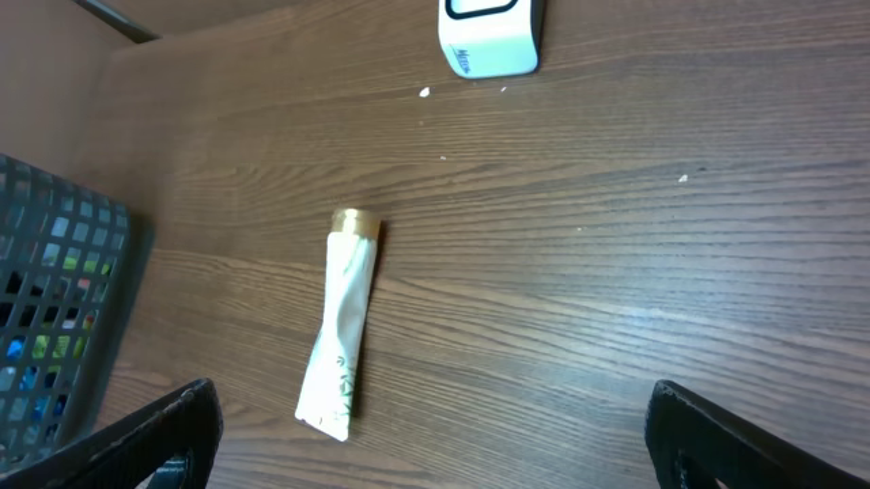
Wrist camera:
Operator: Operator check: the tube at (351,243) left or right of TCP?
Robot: left
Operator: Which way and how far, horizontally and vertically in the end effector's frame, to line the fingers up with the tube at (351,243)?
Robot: It's 0.078 metres left and 0.104 metres down in the gripper's frame.
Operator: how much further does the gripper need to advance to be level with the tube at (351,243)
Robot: Looks like 0.310 metres.
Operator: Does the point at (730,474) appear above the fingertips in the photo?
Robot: No.
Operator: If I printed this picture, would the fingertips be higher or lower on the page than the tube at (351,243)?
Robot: In the picture, the fingertips appear lower than the tube at (351,243).
